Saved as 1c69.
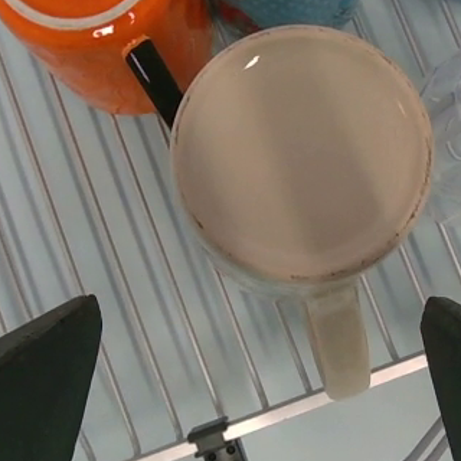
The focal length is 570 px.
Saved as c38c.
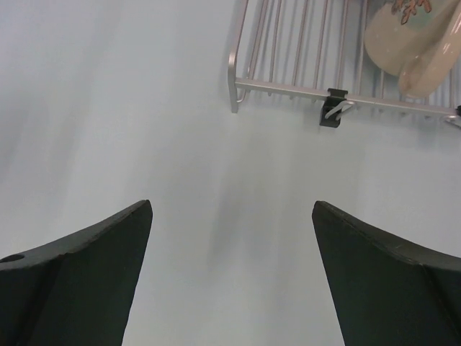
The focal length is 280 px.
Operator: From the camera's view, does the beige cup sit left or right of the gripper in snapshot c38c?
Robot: right
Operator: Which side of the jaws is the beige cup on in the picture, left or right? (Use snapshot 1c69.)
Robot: right
